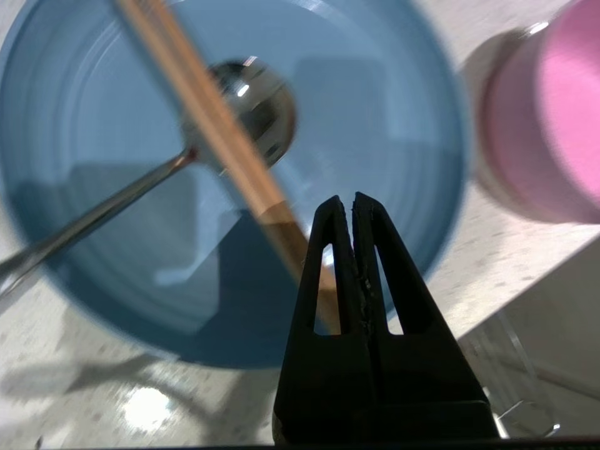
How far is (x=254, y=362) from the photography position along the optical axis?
165 millimetres

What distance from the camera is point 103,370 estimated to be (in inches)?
7.06

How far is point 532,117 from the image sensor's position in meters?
0.17

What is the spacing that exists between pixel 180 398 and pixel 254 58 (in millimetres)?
167

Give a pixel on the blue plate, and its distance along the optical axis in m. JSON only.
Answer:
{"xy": [109, 262], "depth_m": 0.177}

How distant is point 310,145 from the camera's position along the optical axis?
0.677 ft

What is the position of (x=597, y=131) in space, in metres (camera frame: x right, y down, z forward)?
(0.174, -0.055, 0.224)

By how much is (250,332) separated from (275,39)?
146mm

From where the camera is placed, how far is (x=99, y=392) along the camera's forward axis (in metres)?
0.18

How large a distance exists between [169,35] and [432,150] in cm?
13.2

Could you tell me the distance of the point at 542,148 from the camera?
0.17 metres

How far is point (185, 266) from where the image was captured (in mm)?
184

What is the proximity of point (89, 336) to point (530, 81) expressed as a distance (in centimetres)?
22.7

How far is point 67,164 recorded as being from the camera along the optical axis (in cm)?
17.9

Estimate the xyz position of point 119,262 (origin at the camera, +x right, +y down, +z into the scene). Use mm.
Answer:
(-79, 16, 178)
